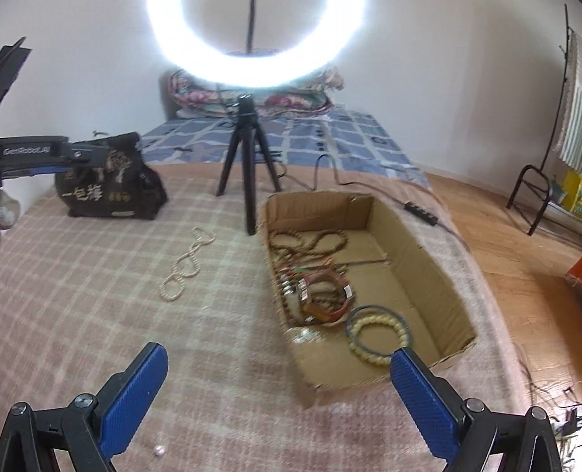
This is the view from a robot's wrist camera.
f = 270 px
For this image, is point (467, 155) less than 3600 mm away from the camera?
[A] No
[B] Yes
[B]
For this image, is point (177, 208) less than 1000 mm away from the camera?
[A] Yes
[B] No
[A]
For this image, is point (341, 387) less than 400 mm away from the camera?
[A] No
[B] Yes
[B]
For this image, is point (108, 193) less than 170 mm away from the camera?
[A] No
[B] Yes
[A]
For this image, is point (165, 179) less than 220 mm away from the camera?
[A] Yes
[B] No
[B]
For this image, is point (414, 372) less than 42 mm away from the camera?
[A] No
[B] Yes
[A]
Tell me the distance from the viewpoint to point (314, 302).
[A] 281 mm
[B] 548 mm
[A]
